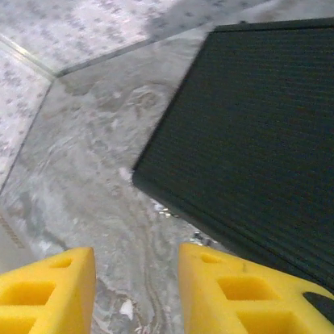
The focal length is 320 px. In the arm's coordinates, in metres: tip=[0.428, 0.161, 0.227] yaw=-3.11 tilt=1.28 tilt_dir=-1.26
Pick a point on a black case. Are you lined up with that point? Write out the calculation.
Black case: pixel (277, 124)
Going straight down, the gripper lands at: (312, 329)
Error right in the picture ≈ 0.028 m (as if seen from straight overhead; perspective puts the point's pixel left of the landing spot)
Error up in the picture ≈ 0.134 m
Picture right, in the arm's axes = (cos(yaw), sin(yaw)) = (cos(-3.11), sin(-3.11)) = (-1.000, -0.032)
Picture up, in the arm's axes = (-sin(yaw), cos(yaw)) = (0.032, -1.000)
Move = error right × picture right + error up × picture up = 0.028 × (-1.000, -0.032) + 0.134 × (0.032, -1.000) = (-0.024, -0.135) m
Target = tip + move = (0.428, 0.161) + (-0.024, -0.135) = (0.404, 0.026) m
Length of the move = √((-0.024)² + (-0.135)²) = 0.137 m
Lined up (within 0.02 m)? 0.137 ≥ 0.02, so no
